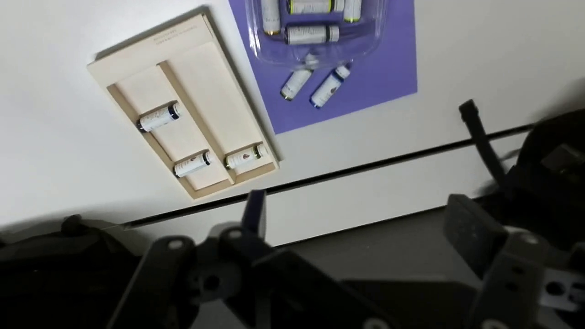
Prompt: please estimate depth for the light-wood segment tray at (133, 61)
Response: Seen from the camera, the light-wood segment tray at (133, 61) lies at a depth of 18.5 inches.

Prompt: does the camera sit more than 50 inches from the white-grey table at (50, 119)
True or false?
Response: false

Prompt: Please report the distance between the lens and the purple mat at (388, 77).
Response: The purple mat at (388, 77) is at a depth of 21.7 inches.

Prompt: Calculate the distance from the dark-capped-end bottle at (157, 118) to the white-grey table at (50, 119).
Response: The distance separating the dark-capped-end bottle at (157, 118) and the white-grey table at (50, 119) is roughly 6.6 inches.

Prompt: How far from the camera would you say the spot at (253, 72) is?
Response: In this image, the depth of the spot at (253, 72) is roughly 20.4 inches.

